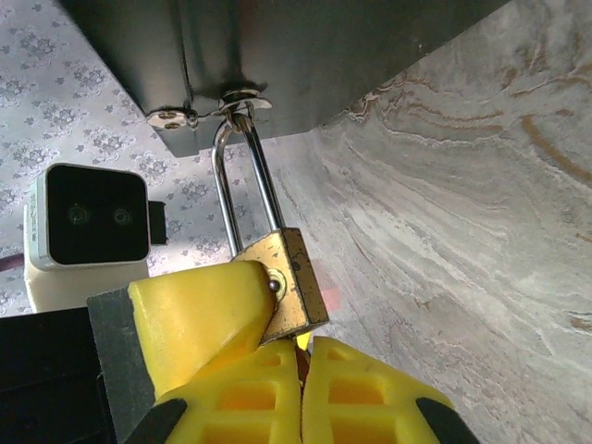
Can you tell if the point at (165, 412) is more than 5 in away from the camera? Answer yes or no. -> No
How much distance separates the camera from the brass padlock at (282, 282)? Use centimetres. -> Estimated at 8.9 cm.
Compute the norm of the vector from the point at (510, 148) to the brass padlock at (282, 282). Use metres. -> 0.067 m or so.
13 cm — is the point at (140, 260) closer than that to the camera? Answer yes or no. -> No
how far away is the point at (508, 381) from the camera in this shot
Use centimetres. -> Depth: 11.2 cm.
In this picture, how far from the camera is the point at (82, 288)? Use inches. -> Approximately 6.2 in.
